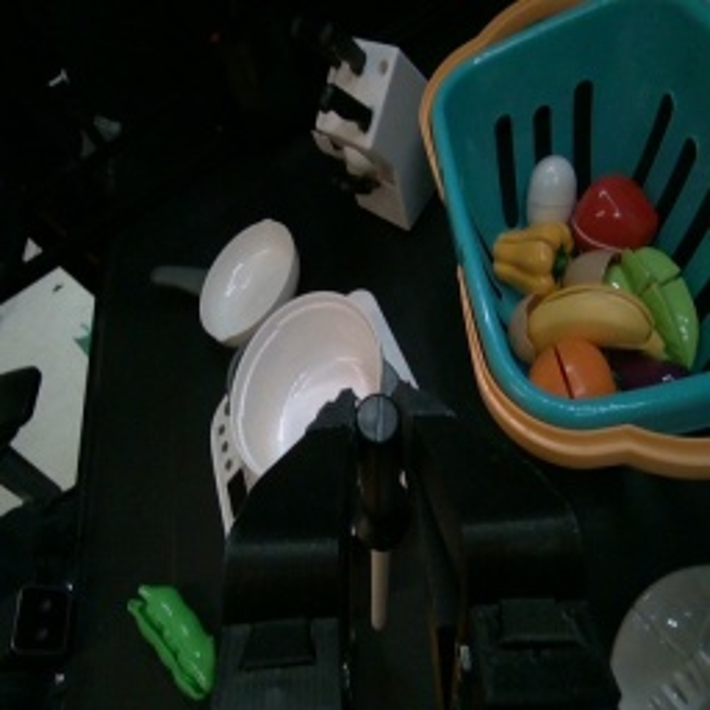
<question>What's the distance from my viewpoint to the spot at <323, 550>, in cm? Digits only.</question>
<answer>7.4</answer>
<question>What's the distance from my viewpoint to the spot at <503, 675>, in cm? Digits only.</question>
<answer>6.6</answer>
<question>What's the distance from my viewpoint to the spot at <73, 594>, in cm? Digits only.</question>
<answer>38.3</answer>
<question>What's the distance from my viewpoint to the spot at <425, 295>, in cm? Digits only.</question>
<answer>39.7</answer>
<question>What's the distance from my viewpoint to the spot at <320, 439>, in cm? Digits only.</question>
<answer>10.5</answer>
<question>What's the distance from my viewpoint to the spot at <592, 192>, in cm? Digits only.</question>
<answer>34.2</answer>
